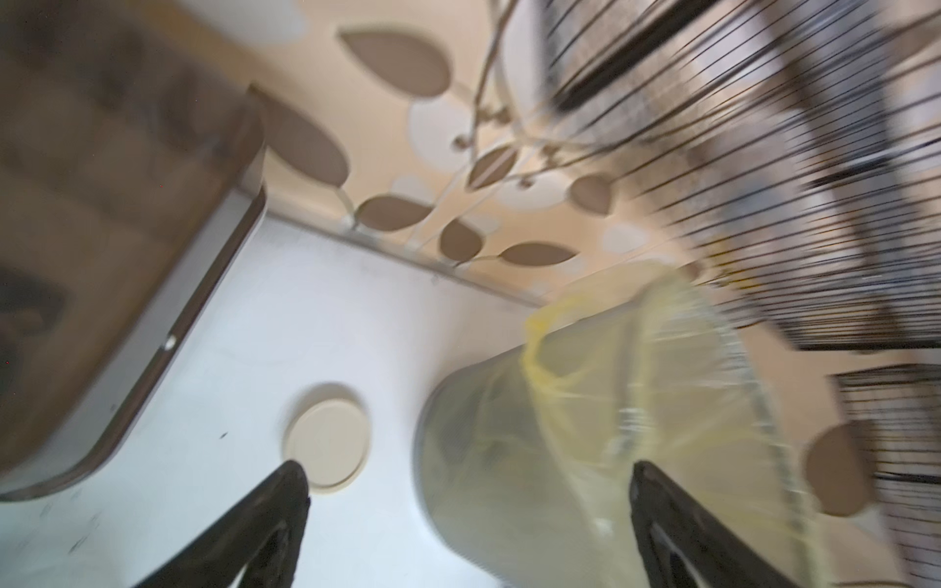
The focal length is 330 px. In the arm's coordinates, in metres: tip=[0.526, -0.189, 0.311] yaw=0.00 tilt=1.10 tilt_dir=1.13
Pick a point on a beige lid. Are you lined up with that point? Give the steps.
Beige lid: pixel (328, 435)
Spot straight below the gripper: (265, 474)
Error right in the image ≈ 0.049 m
Error up in the image ≈ 0.032 m
Image right, in the arm's axes = (cos(yaw), sin(yaw)) = (cos(0.00), sin(0.00)) = (1.000, 0.000)
Image up, in the arm's axes = (-sin(yaw), cos(yaw)) = (0.000, 1.000)
Move = error right · image right + error up · image up = 0.049 · (1.000, 0.000) + 0.032 · (0.000, 1.000) = (0.049, 0.032) m
Target = tip + move = (0.526, -0.189) + (0.049, 0.032) = (0.575, -0.157) m
Distance to move = √(0.049² + 0.032²) = 0.059 m
Lined up (within 0.02 m)? 0.059 ≥ 0.02, so no
